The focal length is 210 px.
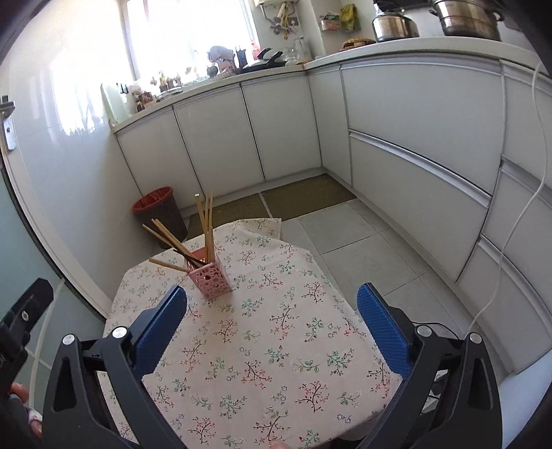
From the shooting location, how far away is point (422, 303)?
1.845 ft

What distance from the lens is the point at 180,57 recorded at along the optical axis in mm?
1221

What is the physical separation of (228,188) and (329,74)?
0.91m

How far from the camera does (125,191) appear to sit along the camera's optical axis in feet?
3.25

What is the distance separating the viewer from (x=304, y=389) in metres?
0.27

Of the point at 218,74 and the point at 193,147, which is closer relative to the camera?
the point at 193,147

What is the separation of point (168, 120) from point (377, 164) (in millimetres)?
1101

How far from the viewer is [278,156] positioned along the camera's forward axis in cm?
128.4

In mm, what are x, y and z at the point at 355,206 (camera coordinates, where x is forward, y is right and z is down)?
(1082, 451, -119)

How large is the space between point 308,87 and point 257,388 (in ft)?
4.52

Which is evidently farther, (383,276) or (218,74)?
(218,74)

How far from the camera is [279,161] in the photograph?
1.30m

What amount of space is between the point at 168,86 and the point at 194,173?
0.90 metres

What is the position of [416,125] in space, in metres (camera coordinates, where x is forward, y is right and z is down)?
(0.479, 0.440, -0.313)

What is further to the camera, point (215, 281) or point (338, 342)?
point (215, 281)

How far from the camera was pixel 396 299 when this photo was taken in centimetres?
61.0

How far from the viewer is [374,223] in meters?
0.94
